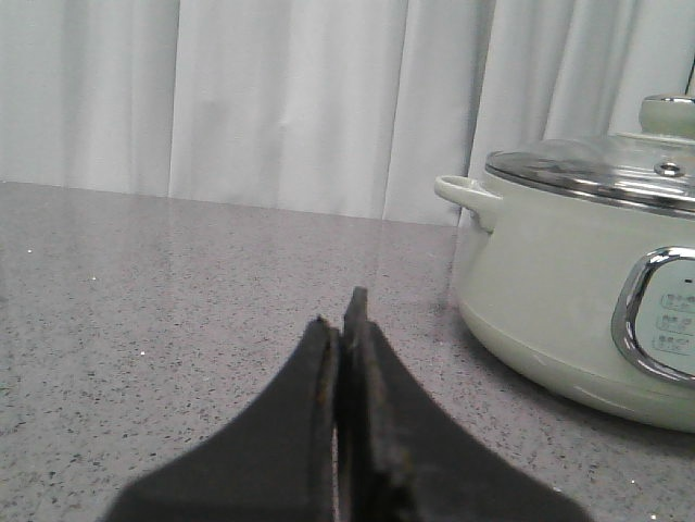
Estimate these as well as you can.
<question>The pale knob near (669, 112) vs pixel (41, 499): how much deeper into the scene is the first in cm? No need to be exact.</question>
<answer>Approximately 13 cm.</answer>
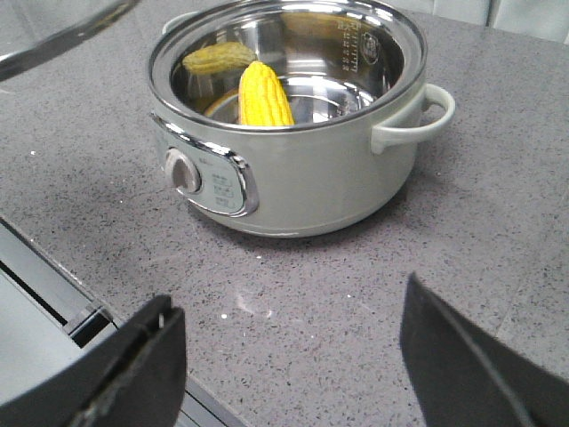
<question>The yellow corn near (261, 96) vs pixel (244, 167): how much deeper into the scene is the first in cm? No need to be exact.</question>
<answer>Approximately 9 cm.</answer>
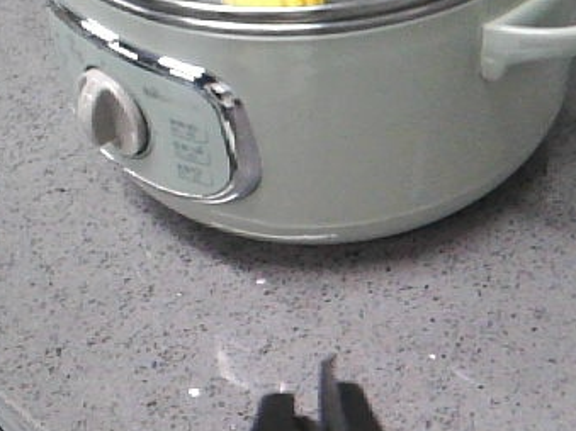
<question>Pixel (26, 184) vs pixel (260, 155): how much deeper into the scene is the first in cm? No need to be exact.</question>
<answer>Approximately 12 cm.</answer>
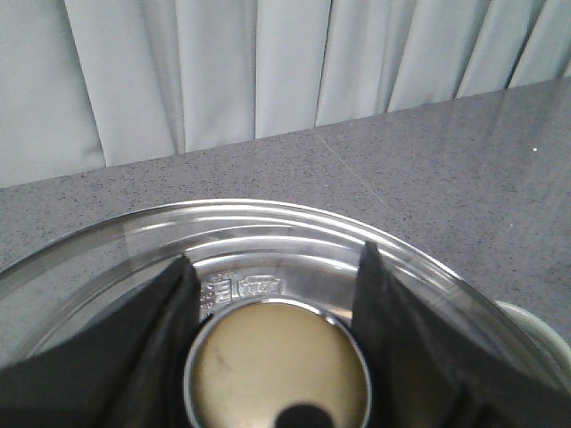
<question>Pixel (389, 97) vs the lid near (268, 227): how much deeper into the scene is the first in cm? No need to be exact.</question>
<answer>Approximately 46 cm.</answer>
